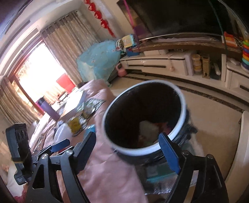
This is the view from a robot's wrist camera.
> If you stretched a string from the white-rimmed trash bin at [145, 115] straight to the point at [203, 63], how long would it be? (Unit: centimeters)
They're about 79.9 centimetres apart.
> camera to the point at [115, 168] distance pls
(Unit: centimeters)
Estimated at 16.3 centimetres.
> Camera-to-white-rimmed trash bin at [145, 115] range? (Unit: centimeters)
The camera is 33.4 centimetres from the white-rimmed trash bin at [145, 115].
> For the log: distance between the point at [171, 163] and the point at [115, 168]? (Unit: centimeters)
Roughly 13.2 centimetres.
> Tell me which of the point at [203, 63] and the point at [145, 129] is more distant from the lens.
It's the point at [203, 63].
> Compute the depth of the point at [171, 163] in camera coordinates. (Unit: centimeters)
About 7.1 centimetres from the camera.
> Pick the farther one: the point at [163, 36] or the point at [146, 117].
That would be the point at [163, 36].
